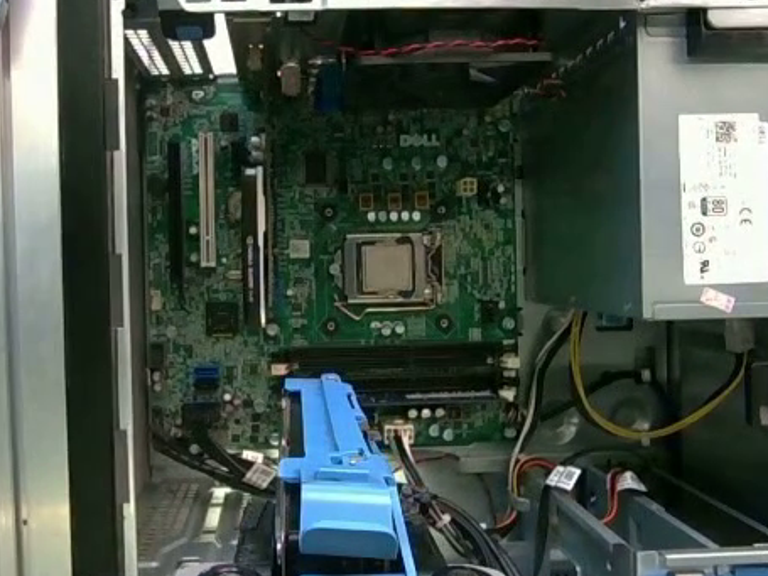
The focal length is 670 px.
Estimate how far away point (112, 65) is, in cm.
28.7
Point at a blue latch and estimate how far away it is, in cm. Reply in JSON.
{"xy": [348, 483], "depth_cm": 13.8}
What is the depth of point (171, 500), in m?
0.402
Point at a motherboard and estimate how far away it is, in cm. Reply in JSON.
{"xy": [340, 242], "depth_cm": 43.9}
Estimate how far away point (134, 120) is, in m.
0.391
